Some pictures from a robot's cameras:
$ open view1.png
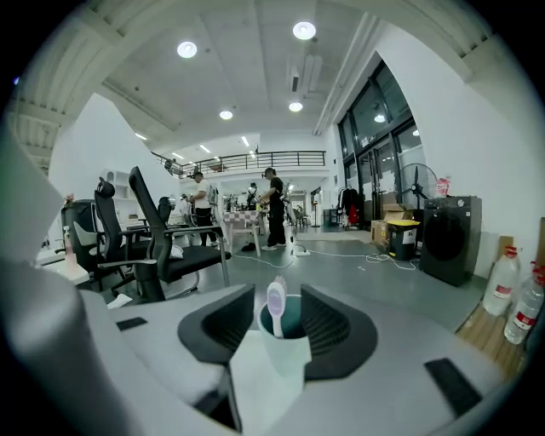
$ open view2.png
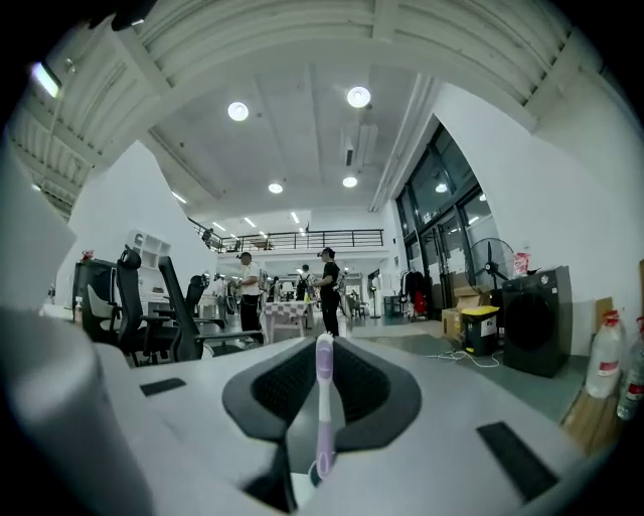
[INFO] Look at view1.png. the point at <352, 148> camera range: 411 cm
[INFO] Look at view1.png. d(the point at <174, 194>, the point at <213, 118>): 440 cm
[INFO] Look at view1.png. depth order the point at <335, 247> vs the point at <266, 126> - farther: the point at <266, 126>
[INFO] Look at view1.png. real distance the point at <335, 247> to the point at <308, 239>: 84 cm
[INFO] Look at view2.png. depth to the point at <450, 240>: 299 cm
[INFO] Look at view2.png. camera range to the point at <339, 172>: 579 cm
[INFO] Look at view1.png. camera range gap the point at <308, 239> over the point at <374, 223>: 89 cm
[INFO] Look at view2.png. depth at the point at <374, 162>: 507 cm
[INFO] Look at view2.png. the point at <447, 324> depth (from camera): 199 cm
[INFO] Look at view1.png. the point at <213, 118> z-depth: 516 cm
